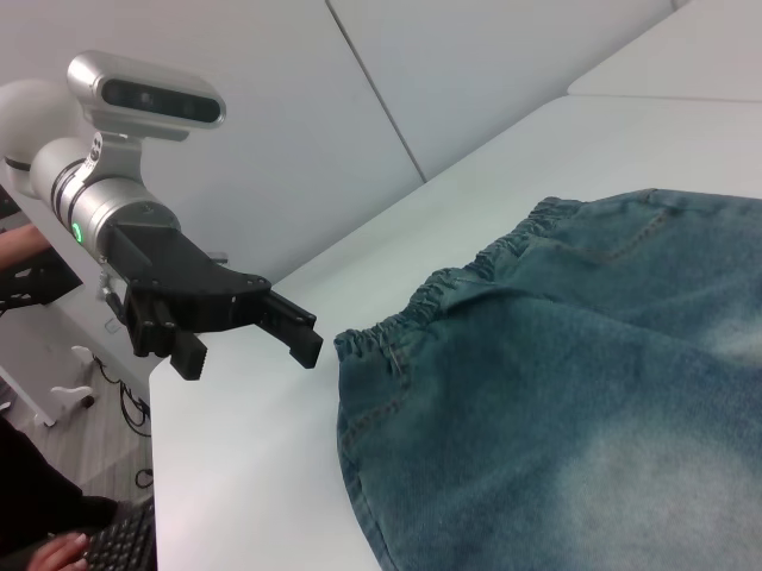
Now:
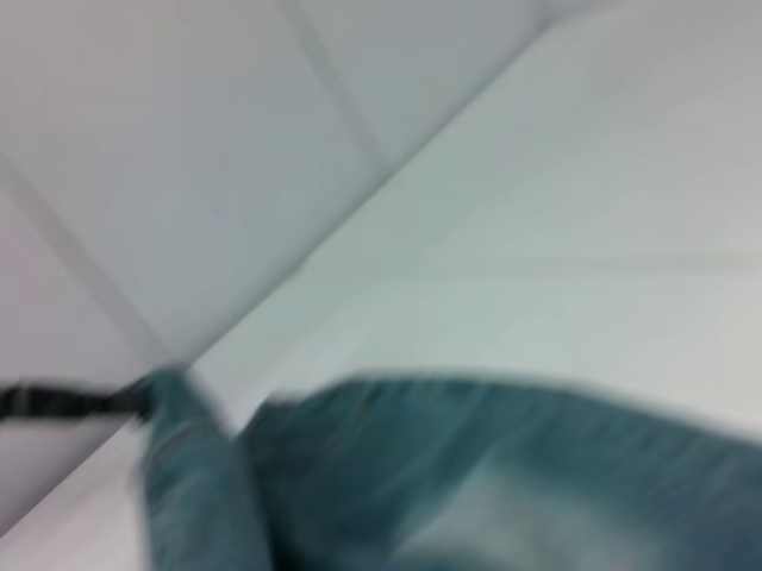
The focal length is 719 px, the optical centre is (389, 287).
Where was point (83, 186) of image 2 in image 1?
out of view
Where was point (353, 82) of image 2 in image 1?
out of view
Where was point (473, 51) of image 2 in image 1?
out of view
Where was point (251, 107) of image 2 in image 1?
out of view
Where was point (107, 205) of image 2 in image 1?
[384, 0]
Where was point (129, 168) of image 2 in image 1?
out of view
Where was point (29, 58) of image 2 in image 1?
out of view
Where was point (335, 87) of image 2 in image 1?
out of view
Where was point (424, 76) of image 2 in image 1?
out of view
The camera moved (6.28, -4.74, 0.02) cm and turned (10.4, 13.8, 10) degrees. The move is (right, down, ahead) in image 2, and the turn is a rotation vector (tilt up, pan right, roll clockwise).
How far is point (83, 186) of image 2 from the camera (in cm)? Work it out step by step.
Same point in image 1: out of view, so can't triangulate
Estimated depth ≈ 68.9 cm
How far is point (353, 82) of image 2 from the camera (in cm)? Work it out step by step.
Same point in image 1: out of view, so can't triangulate
Estimated depth ≈ 80.9 cm
